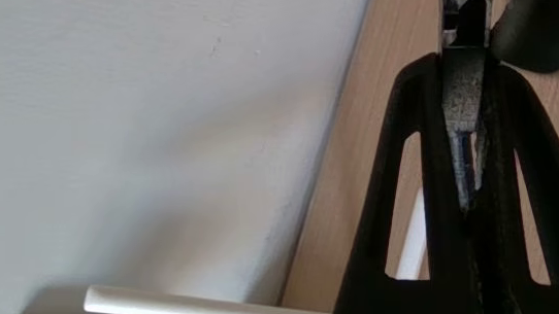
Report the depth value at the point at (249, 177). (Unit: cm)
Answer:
49.7 centimeters
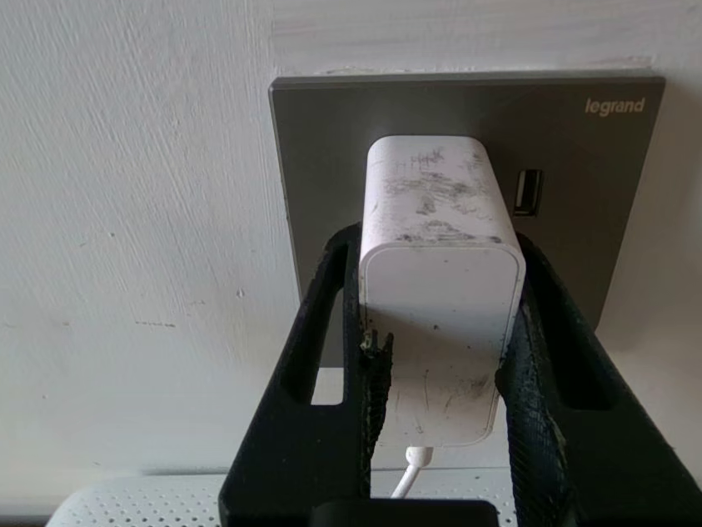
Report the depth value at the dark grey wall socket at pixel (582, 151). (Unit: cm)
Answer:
12.4 centimeters
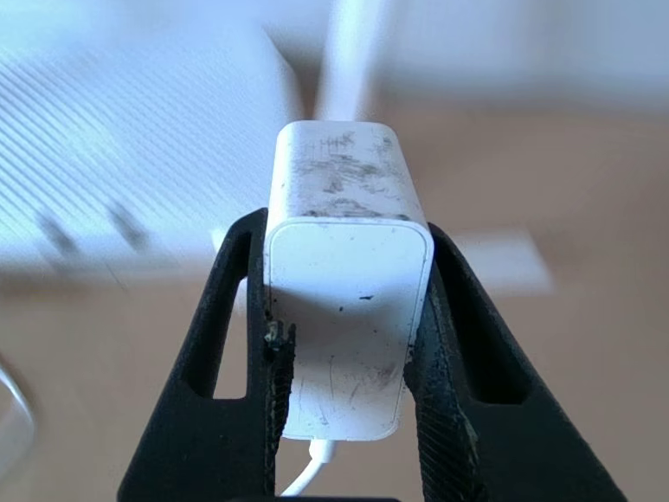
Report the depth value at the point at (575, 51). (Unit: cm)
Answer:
36.3 centimeters
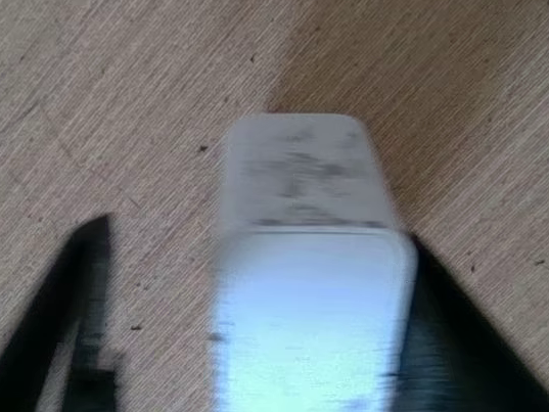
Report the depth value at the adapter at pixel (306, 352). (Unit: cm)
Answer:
10.4 centimeters
